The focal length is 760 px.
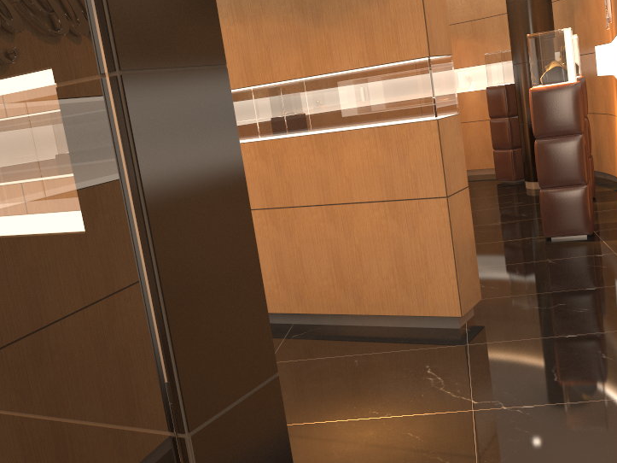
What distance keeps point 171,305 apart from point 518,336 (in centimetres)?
352

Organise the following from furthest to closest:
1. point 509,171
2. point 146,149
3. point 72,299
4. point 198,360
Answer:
point 509,171 > point 198,360 > point 146,149 > point 72,299

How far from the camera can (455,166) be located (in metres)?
5.11

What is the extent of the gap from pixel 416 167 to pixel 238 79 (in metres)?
1.55

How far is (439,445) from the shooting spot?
3584mm

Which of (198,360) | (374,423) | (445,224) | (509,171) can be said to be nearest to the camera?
(198,360)

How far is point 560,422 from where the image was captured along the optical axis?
3612 mm

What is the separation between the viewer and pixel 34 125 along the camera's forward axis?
150cm

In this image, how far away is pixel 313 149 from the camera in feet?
17.8

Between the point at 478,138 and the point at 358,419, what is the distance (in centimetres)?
960

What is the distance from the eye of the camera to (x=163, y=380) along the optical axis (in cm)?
184

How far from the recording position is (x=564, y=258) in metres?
6.62

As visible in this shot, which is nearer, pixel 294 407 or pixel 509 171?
pixel 294 407

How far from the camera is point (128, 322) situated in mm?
1727

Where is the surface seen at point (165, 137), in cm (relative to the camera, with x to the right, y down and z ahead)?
(-34, -23, 184)

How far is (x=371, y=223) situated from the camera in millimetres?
5321

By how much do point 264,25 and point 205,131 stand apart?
144 inches

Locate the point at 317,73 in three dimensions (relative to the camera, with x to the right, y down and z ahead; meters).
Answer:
(0.06, -1.10, 5.28)

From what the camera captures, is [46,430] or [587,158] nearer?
[46,430]

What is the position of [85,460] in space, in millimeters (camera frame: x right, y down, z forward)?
(-451, 465, 1561)

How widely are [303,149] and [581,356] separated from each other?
2377 mm

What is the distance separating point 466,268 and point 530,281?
3.68ft

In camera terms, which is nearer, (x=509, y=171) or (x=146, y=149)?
(x=146, y=149)
